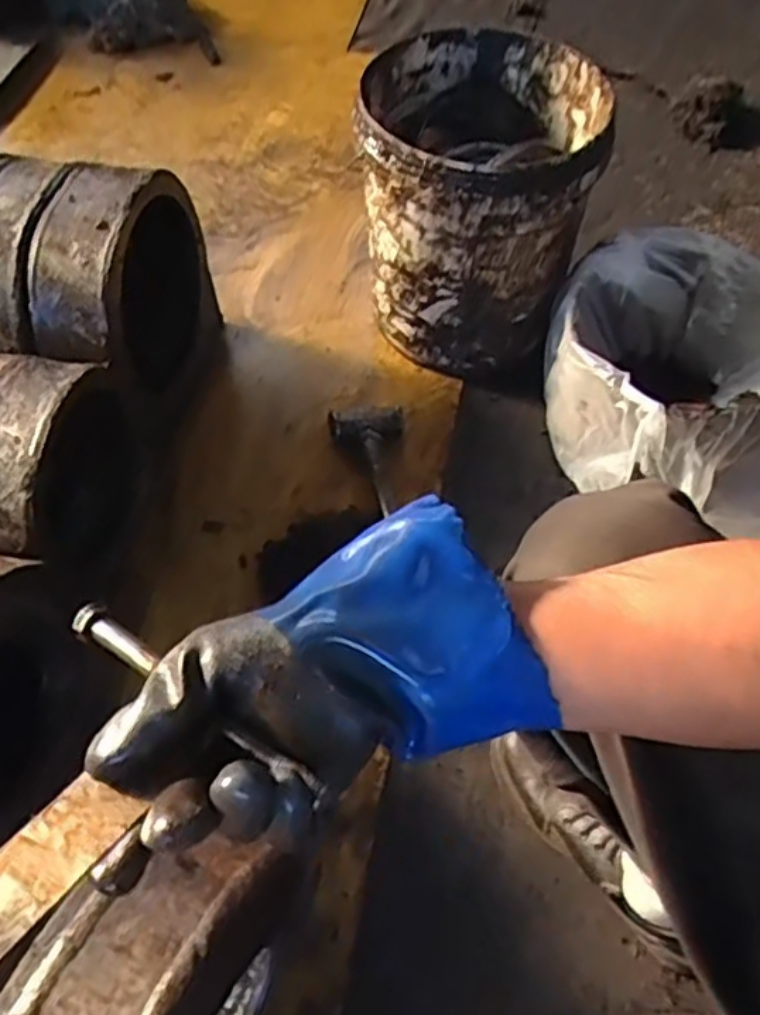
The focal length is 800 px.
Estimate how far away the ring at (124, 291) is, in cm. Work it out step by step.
Opposite edges: (150, 170), (150, 391)
Actual span ≈ 29.9 cm
Span in pixels = 391 - 170 = 221 px
Depth = focal length · actual span / span in pixels = 800 · 29.9 / 221 = 108.2 cm
